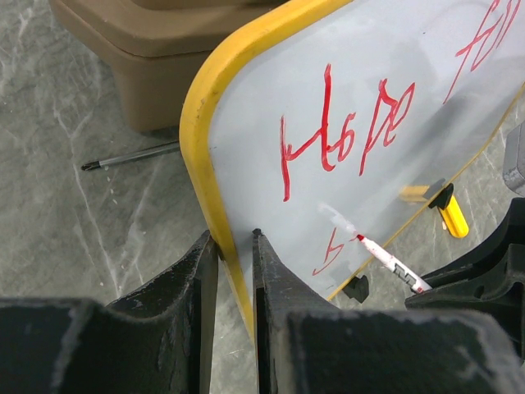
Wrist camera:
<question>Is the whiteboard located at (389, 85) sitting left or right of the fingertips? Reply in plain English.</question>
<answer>Relative to my fingers, the whiteboard located at (389, 85) is on my right.</answer>
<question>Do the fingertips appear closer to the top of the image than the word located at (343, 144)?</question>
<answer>No.</answer>
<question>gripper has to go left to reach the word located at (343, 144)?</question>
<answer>No</answer>
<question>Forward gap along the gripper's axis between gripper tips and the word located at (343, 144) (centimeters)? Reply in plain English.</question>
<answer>The word located at (343, 144) lies ahead of the gripper tips, along the gripper axis, by 2.8 cm.</answer>
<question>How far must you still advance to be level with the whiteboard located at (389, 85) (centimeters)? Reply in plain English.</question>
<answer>Depth-wise, along the approach, the whiteboard located at (389, 85) lies in front of the fingers by 4.5 cm.</answer>
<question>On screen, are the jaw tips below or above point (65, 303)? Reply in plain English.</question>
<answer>In the picture, the jaw tips are above point (65, 303).</answer>
